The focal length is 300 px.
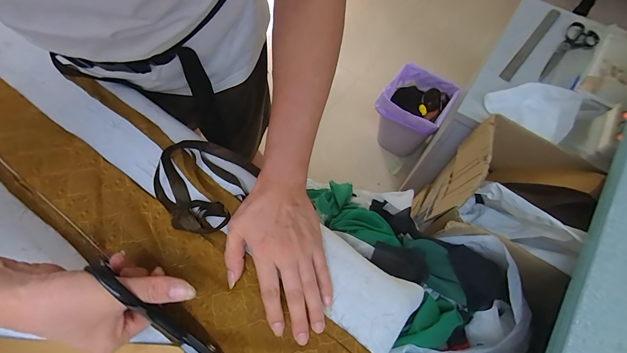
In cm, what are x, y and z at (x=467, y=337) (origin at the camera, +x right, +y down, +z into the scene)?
(25.3, 26.5, 49.0)

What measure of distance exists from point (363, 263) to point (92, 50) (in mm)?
379

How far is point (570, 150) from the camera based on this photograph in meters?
0.61

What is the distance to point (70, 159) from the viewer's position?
40.0cm

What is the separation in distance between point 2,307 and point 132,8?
245 mm

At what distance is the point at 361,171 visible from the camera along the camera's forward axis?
138.0 centimetres

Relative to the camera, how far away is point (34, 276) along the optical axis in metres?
0.23

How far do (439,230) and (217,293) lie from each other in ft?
1.24

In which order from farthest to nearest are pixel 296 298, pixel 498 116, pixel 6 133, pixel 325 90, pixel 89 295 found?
1. pixel 498 116
2. pixel 6 133
3. pixel 325 90
4. pixel 296 298
5. pixel 89 295

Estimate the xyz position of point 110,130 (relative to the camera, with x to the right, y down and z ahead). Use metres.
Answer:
(-0.289, -0.066, 0.425)

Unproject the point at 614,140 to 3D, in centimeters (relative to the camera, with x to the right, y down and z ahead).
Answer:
(62.9, -7.5, 62.4)

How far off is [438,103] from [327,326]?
1014 millimetres

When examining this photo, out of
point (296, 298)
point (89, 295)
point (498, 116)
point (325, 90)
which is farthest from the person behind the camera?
point (498, 116)

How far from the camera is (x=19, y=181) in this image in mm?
385

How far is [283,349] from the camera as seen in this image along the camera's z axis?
31.5cm

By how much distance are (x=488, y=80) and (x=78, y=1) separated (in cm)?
78.5

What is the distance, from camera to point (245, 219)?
33.7 centimetres

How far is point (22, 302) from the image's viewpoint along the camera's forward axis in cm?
22.0

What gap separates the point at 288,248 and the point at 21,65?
52.1 cm

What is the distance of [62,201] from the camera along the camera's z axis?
377 millimetres

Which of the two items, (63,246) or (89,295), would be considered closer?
(89,295)

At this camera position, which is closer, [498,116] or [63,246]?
[63,246]

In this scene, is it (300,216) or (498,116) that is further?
(498,116)
